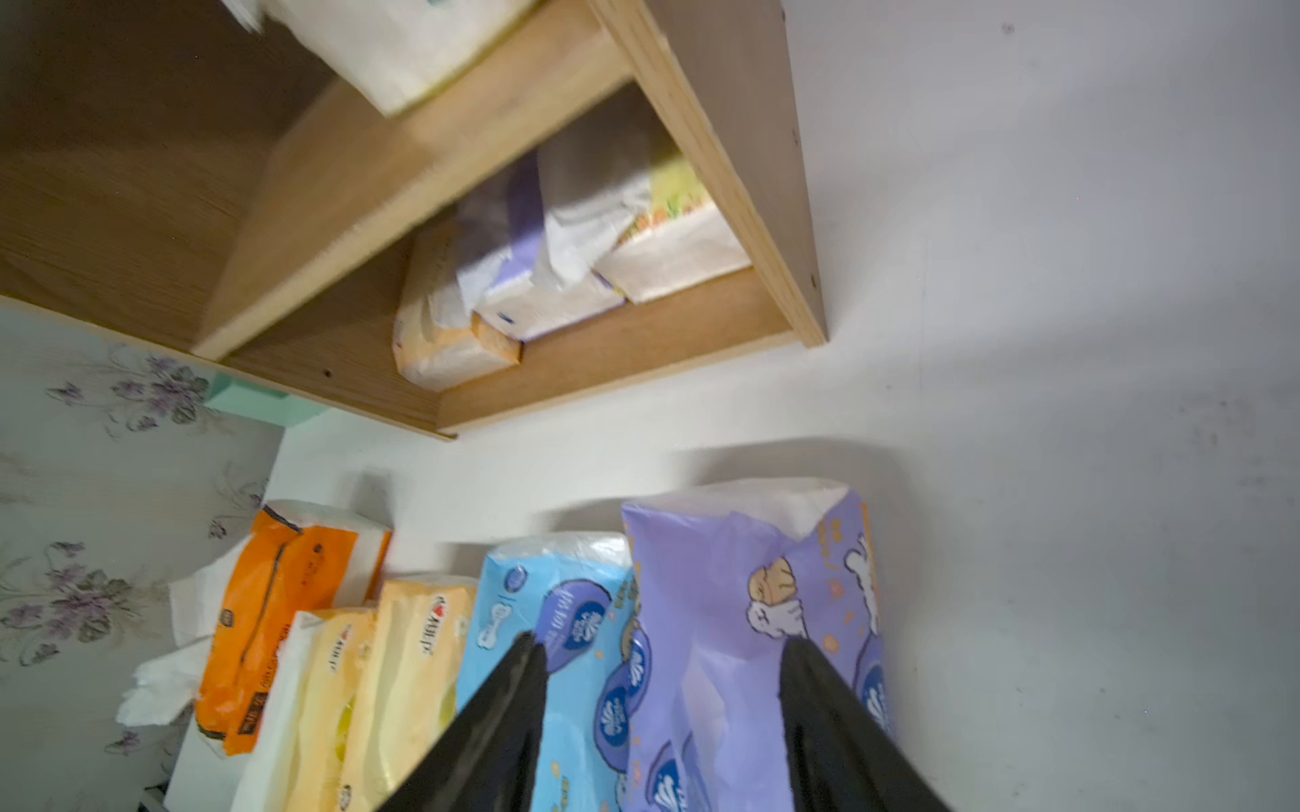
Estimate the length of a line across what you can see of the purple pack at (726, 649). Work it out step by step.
Physical span ≈ 9.6 cm
Edge pixels: (626, 660), (878, 634)
Span in pixels = sqrt((878 - 626)^2 + (660 - 634)^2) = 253 px
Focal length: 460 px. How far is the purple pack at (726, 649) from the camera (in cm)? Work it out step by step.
Depth = focal length * physical span / span in pixels = 460 * 9.6 / 253 = 17.5 cm
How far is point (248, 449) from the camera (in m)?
0.623
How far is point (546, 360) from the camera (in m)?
0.331
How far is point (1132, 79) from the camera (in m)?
0.202
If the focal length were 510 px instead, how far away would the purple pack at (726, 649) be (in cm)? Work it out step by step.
Depth = focal length * physical span / span in pixels = 510 * 9.6 / 253 = 19.4 cm
